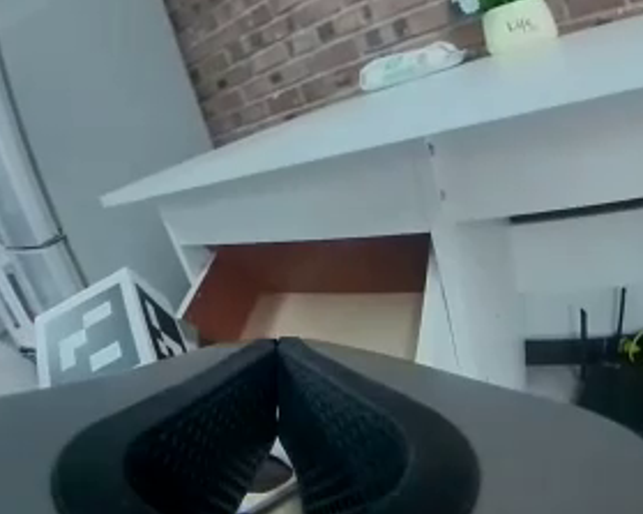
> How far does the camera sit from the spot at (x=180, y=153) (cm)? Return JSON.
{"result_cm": 83.0}
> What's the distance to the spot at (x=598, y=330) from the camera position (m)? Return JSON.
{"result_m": 0.685}
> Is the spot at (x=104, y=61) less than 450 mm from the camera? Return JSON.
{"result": false}
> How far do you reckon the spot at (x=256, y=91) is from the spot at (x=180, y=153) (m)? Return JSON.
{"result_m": 0.265}
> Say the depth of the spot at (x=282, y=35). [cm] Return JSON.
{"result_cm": 72.2}
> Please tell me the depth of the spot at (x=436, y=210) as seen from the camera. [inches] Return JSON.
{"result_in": 8.9}
